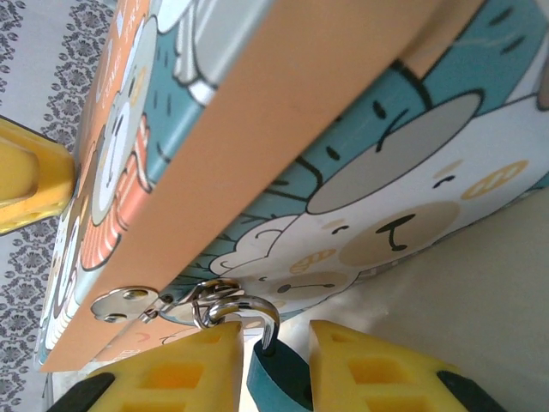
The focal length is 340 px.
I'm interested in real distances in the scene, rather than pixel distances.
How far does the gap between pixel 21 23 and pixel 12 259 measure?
424 millimetres

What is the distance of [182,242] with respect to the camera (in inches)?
2.26

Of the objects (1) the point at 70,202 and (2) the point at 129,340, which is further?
(1) the point at 70,202

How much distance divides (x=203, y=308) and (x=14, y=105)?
71.2cm

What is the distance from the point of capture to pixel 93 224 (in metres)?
0.070

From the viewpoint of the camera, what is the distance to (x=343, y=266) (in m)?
0.087

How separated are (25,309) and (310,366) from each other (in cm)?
73.0

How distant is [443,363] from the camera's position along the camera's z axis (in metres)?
0.067

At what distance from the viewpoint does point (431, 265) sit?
86 mm

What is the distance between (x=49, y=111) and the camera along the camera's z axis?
62.8 centimetres

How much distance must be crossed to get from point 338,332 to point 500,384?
3.4 cm

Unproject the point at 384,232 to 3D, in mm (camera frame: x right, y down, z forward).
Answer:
(24, 5, 73)

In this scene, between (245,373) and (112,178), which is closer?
(112,178)

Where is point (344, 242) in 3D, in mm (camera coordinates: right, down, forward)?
(15, 7, 74)

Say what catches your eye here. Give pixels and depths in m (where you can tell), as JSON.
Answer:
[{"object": "padlock", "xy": [279, 379], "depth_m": 0.090}, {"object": "tin", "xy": [283, 112]}]

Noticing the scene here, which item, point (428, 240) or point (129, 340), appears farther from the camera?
point (129, 340)

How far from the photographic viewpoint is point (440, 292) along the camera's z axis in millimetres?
82

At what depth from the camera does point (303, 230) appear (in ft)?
0.217
